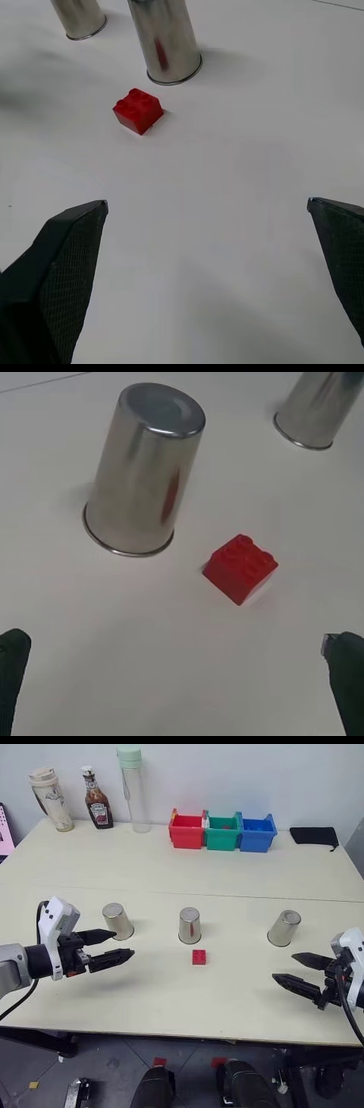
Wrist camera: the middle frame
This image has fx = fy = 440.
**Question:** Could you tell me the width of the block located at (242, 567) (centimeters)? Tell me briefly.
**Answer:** About 3.5 cm.

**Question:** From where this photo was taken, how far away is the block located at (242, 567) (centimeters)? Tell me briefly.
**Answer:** It's 26.1 cm away.

